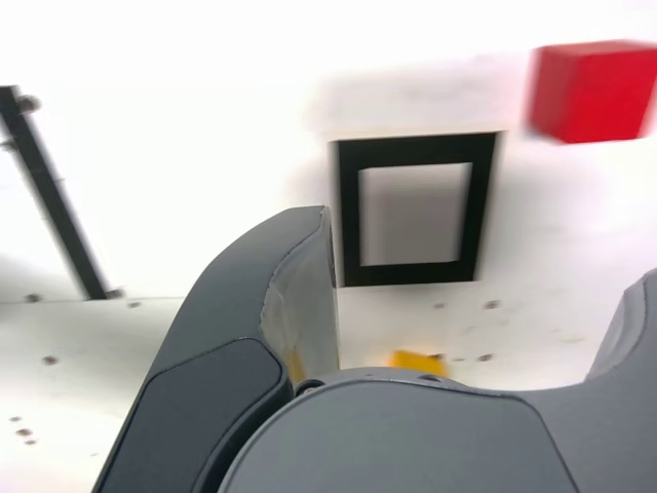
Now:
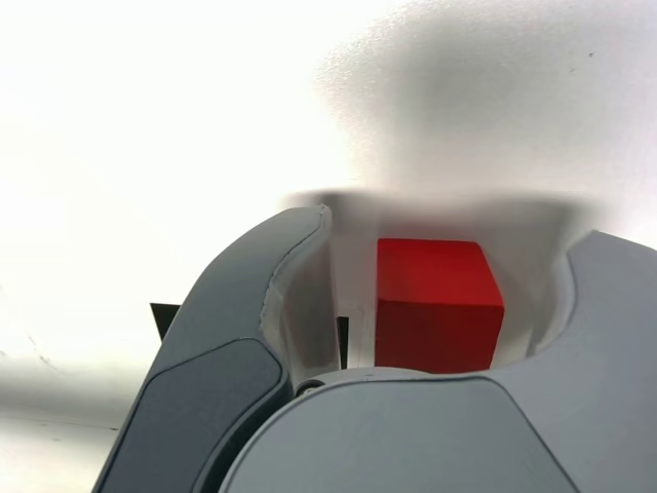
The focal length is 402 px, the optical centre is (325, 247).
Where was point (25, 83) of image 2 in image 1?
out of view
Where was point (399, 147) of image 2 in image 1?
out of view
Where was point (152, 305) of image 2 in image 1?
[334, 143]
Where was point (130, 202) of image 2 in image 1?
[337, 36]
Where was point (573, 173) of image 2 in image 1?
out of view
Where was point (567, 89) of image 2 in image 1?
out of view
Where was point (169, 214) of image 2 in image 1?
[369, 44]
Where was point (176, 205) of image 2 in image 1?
[376, 35]
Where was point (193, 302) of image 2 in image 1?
on the gripper
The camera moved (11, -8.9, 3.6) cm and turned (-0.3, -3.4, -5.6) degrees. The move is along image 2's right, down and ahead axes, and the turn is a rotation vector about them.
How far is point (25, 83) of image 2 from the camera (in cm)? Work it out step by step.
Same point in image 1: out of view, so can't triangulate
Depth by eye ≈ 14.6 cm
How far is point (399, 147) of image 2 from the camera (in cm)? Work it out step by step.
Same point in image 1: out of view, so can't triangulate
Depth by eye ≈ 14.2 cm
